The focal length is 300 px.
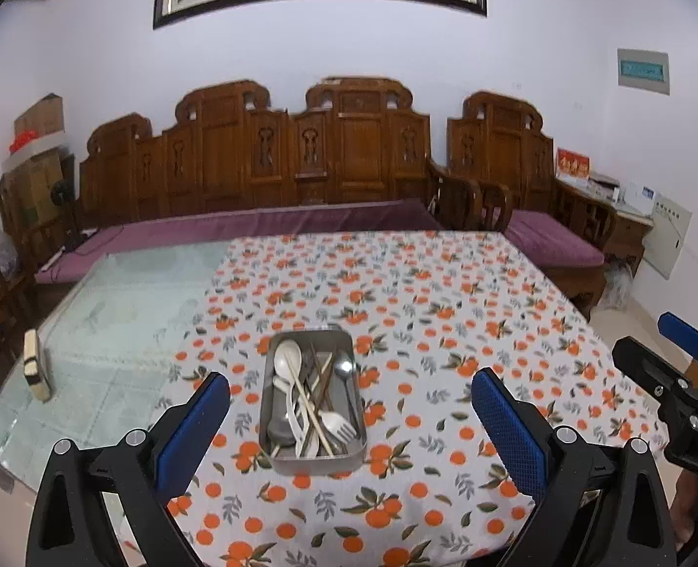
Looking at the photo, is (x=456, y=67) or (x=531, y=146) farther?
(x=531, y=146)

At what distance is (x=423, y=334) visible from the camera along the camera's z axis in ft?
1.677

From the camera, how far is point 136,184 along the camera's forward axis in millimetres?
1317

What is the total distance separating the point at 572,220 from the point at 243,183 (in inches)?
68.11

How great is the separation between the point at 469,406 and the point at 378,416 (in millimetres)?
132

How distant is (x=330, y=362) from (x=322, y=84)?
52.38 inches

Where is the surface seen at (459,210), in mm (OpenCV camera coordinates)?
(416, -276, 1058)

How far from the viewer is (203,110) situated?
1.224 m

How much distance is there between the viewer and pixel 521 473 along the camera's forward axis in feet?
0.211

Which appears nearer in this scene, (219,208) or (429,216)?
(429,216)

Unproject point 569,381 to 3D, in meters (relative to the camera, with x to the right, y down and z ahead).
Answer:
(0.378, 0.167, 0.396)

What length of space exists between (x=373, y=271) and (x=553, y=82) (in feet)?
5.662

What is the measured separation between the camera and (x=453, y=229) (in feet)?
3.620

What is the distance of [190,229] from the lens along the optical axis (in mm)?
1233

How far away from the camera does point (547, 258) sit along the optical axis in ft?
3.259

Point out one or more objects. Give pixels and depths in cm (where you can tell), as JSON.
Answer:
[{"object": "glass-topped table", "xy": [121, 308]}, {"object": "metal spoon", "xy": [343, 369], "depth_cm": 44.1}, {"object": "white plastic fork", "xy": [338, 427], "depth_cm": 33.9}, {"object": "white plastic spoon", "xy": [287, 353], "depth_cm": 43.1}, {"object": "small block", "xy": [37, 364]}, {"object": "tablecloth", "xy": [426, 328], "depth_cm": 52.7}]

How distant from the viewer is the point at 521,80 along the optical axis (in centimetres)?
120.5

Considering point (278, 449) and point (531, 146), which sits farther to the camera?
point (531, 146)
